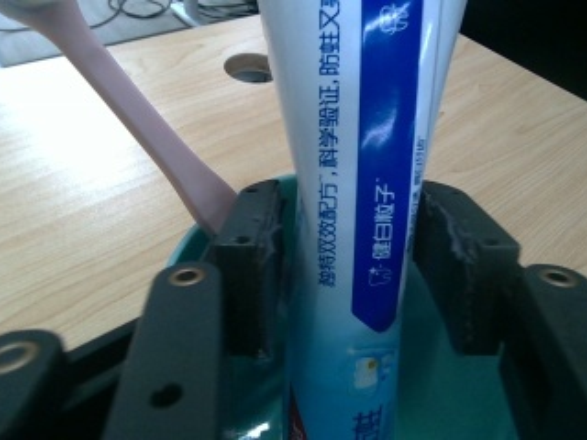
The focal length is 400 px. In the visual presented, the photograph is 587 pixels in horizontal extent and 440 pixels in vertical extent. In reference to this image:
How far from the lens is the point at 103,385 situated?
0.065 m

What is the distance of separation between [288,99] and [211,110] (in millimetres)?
239

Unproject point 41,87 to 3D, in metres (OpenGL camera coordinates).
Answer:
(-0.178, 0.094, -0.296)

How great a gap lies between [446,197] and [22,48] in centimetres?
168.5

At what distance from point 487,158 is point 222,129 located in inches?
7.72

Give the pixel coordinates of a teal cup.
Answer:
(450, 385)

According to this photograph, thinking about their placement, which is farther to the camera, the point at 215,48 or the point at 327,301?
the point at 215,48

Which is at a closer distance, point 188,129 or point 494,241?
point 494,241

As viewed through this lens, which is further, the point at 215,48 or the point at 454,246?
the point at 215,48

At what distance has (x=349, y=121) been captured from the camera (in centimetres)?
6.8

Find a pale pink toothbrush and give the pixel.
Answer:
[138,110]

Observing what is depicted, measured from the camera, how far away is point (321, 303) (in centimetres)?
7.9

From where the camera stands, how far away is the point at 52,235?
8.46 inches

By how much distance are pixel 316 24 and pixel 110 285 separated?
174 millimetres

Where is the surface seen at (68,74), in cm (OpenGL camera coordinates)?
(-16.6, 10.9, -30.9)

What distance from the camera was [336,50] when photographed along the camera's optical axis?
0.064 m

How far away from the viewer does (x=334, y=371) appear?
0.082m

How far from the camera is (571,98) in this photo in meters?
0.364

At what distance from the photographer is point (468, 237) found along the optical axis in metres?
0.074
